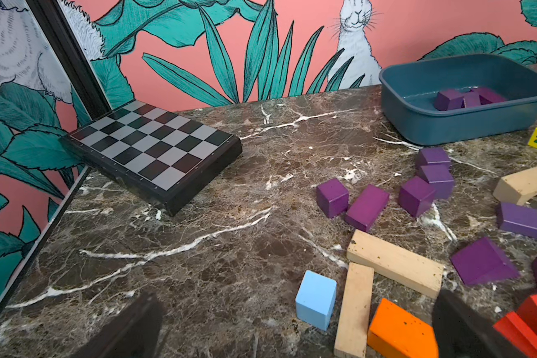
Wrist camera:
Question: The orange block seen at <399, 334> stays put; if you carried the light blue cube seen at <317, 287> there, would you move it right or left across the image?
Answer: Right

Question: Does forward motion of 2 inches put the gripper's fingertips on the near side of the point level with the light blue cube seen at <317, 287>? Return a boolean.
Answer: True

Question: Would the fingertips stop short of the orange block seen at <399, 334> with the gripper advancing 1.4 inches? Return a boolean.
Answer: True

